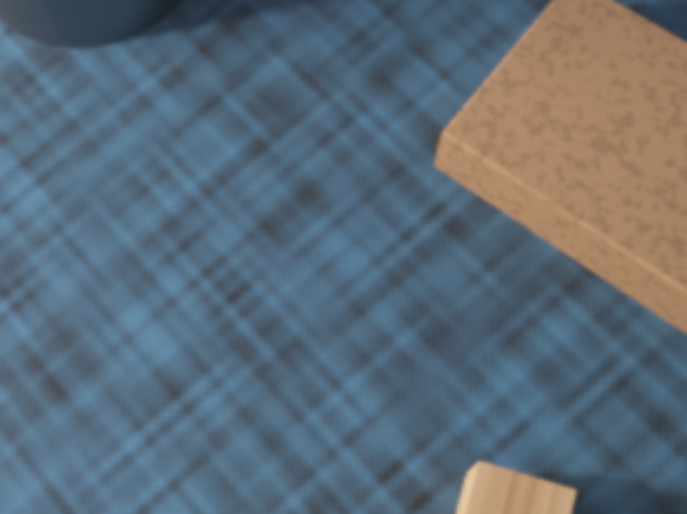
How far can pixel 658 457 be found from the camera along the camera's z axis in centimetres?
28.6

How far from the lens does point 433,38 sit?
1.076 feet

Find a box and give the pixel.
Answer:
(648,160)

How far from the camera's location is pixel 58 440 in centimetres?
28.3

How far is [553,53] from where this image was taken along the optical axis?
0.301 m

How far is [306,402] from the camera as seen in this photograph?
0.289 m

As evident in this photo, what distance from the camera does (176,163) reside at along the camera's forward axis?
0.313 metres

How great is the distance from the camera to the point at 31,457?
28.1 cm

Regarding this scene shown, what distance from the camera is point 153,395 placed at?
288 mm
